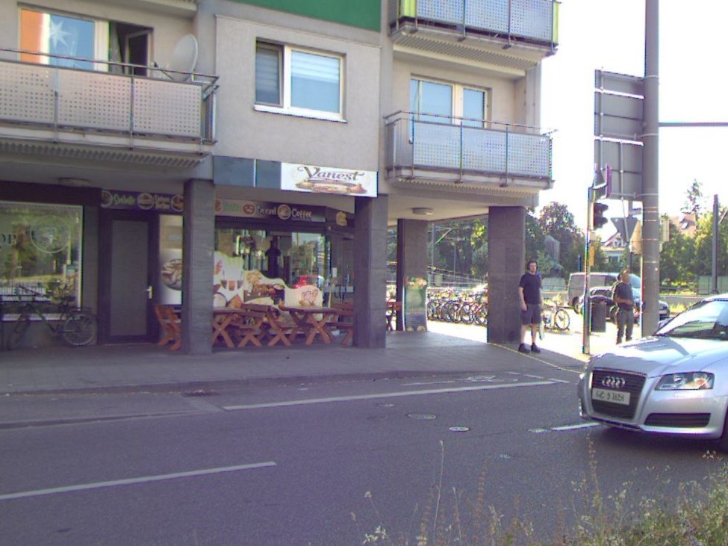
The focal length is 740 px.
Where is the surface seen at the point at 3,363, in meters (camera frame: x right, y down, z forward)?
(-5.33, 1.30, 11.68)

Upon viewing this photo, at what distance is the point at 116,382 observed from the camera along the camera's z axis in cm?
1046

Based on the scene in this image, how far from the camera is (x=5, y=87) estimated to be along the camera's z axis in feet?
38.3

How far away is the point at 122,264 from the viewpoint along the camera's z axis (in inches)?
626

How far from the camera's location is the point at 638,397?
21.8 feet

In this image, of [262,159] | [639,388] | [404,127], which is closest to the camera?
[639,388]

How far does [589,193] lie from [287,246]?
1116cm

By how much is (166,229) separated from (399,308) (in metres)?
7.30

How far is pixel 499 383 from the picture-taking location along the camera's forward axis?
34.3 ft

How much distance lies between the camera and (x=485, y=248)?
17068 millimetres

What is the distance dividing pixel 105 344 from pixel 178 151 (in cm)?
397

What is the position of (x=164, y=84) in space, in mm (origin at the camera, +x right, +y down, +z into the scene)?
(-3198, -2948, 12398)

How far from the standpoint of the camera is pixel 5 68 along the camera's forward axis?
11.7m

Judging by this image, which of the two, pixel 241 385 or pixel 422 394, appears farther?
pixel 241 385

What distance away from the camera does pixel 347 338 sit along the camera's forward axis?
1587cm

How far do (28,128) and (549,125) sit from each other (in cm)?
1003

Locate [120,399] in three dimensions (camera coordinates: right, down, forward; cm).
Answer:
(-298, 150, 952)

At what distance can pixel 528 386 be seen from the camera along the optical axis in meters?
10.1

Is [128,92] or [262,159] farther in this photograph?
[262,159]

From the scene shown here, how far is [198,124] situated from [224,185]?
2257 mm

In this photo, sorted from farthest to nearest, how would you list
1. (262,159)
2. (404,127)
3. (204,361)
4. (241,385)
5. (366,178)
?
1. (404,127)
2. (366,178)
3. (262,159)
4. (204,361)
5. (241,385)

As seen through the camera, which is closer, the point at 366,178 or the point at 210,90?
the point at 210,90

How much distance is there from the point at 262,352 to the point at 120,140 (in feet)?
13.5
